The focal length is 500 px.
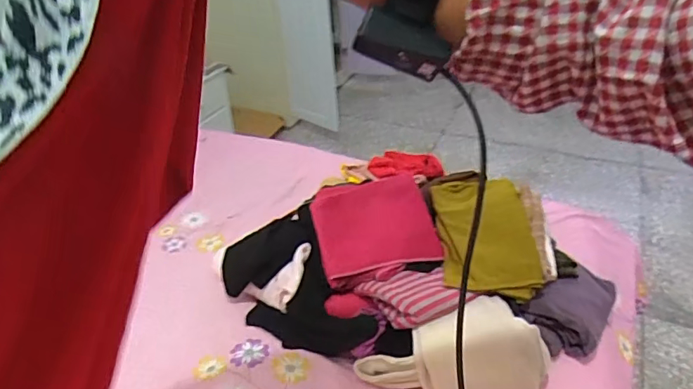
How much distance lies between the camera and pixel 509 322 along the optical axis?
76.5 centimetres

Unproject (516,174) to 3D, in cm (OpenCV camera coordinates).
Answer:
(78.1, -9.2, 229.1)

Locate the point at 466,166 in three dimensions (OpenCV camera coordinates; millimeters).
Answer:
(600, -143, 2491)

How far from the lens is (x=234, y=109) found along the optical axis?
93.01 inches

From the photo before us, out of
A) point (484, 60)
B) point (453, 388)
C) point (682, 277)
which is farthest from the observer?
point (682, 277)

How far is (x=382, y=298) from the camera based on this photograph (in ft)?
2.841

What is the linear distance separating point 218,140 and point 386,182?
27.51 inches

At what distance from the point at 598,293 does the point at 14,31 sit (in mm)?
965

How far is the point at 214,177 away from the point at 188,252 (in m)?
0.246

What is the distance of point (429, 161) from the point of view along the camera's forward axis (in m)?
1.177

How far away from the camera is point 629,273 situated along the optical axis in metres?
1.127

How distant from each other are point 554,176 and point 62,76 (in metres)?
2.239

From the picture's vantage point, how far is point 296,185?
1.349 m

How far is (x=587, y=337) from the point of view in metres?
0.867

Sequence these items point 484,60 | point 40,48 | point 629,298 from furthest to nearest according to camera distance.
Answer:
point 629,298 → point 484,60 → point 40,48

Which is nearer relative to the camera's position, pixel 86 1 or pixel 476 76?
pixel 86 1

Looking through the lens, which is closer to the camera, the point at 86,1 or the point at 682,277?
the point at 86,1

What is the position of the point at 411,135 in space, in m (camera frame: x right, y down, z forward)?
(0.342, -0.313, 2.620)

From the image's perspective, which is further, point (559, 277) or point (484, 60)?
point (559, 277)

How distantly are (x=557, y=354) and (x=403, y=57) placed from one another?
2.295 ft

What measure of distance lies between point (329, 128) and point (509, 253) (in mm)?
1792

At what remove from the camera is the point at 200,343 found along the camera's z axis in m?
0.956

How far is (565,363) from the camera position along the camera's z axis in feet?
2.791
